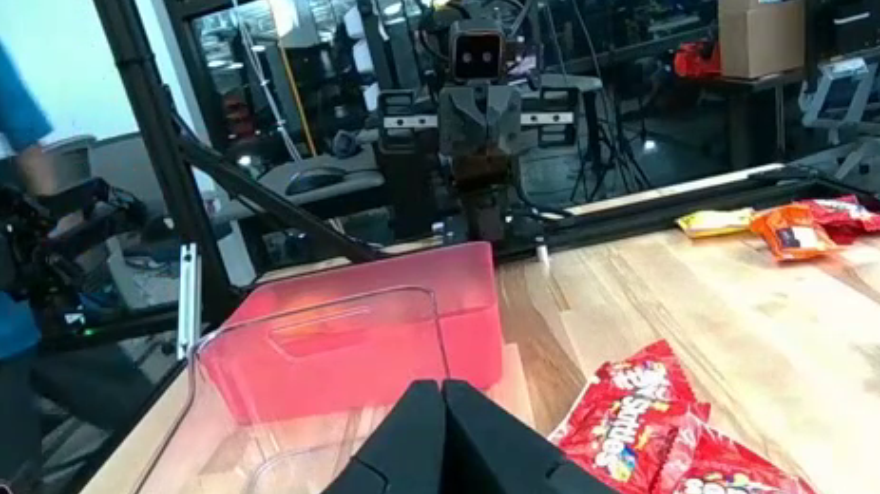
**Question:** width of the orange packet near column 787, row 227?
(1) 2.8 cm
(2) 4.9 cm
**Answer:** 2

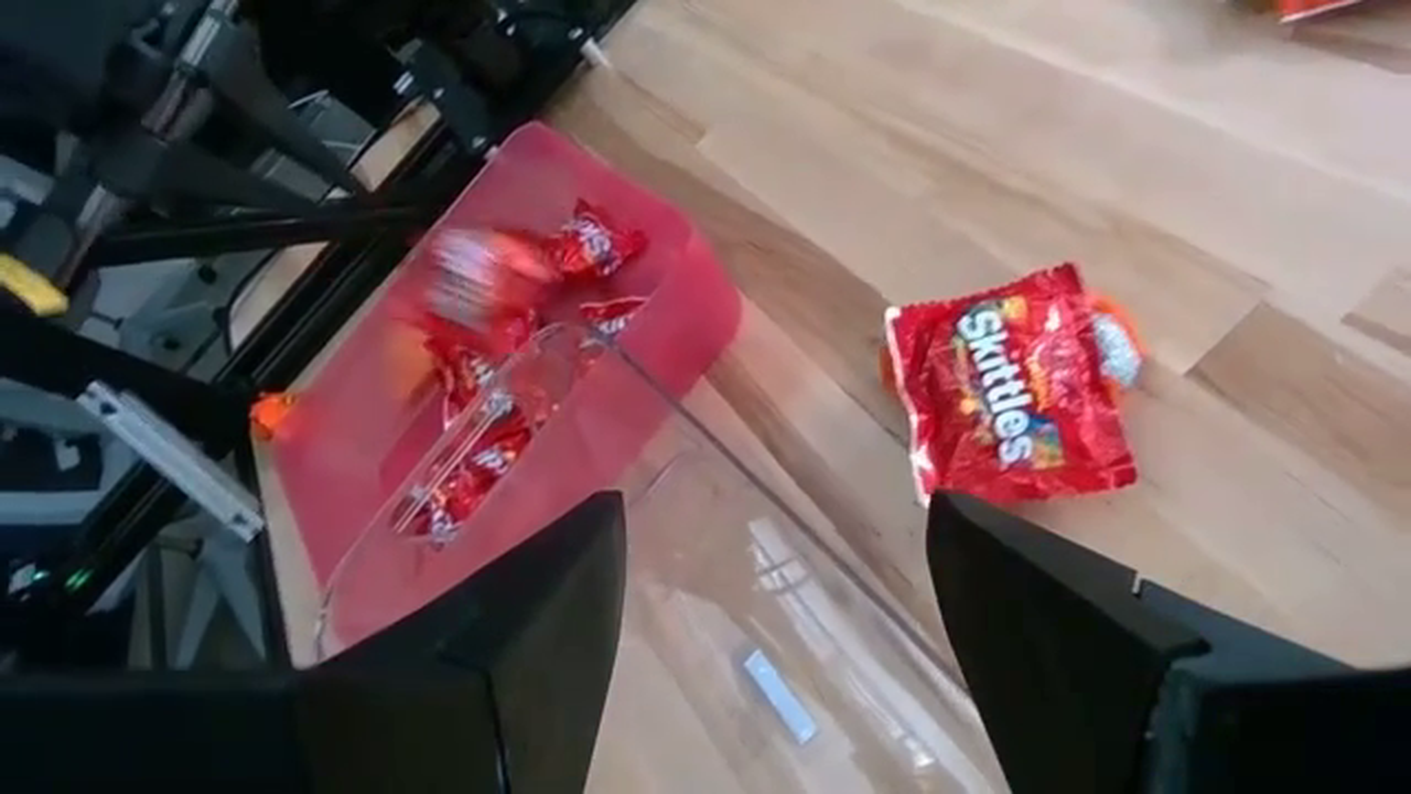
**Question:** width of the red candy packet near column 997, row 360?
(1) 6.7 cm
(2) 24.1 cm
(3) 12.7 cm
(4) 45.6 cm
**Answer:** 1

